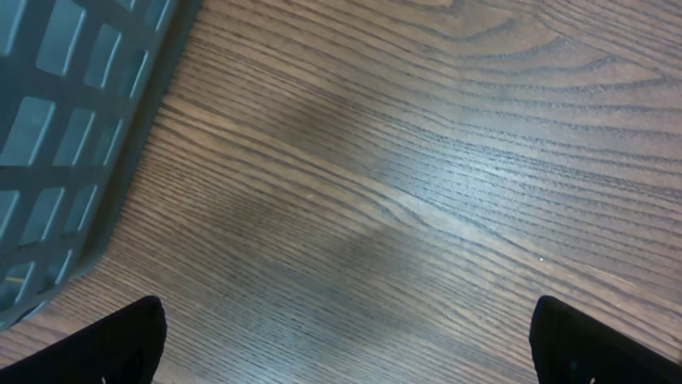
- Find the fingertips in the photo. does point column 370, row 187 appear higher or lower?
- higher
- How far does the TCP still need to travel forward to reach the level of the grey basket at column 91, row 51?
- 77 mm
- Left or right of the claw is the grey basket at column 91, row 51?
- left
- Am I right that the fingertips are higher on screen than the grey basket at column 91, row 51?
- no
